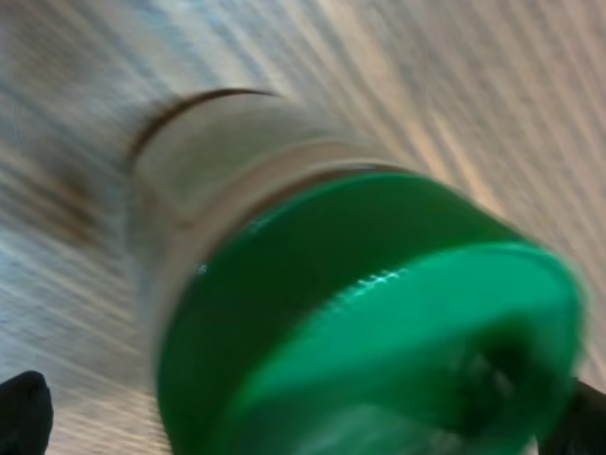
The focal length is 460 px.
### Please tell me the depth of the spot at pixel (150, 63) as seen from the camera.
10.9 cm.

### The spot at pixel (40, 109) — depth?
10.3 cm.

### What's the range from the camera to the spot at pixel (37, 323)?
12.4 cm.

### Estimate depth: the spot at pixel (510, 131).
17.2 cm.

### Are the camera and the spot at pixel (145, 427) less than 7.2 cm apart? Return a boolean.
False

### Between the spot at pixel (13, 166) and the spot at pixel (375, 115), which is further from where the shot was taken?
The spot at pixel (375, 115).

### I'm wondering how far the spot at pixel (150, 63) is from the spot at pixel (145, 427).
12.0 cm.

### In the actual world, the spot at pixel (13, 166) is how far from the spot at pixel (510, 131)?
16.0 cm.

